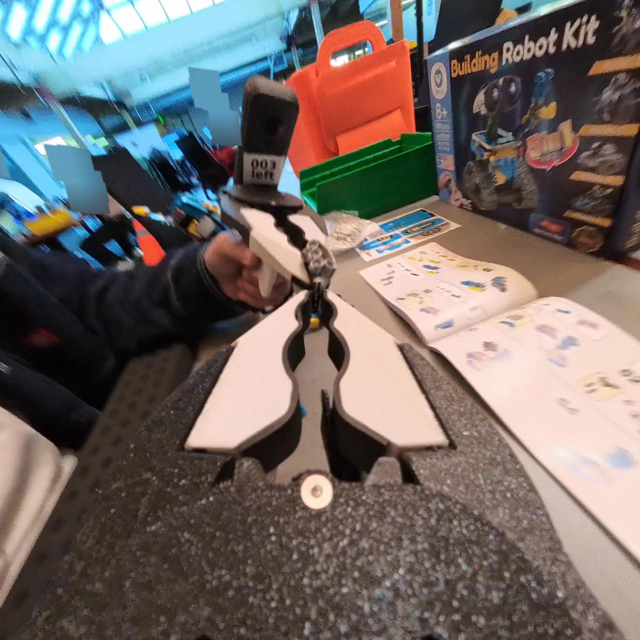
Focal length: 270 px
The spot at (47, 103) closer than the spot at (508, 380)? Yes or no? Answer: No.
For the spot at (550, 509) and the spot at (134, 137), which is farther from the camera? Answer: The spot at (134, 137).
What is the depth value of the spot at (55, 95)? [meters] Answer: 4.49 m.
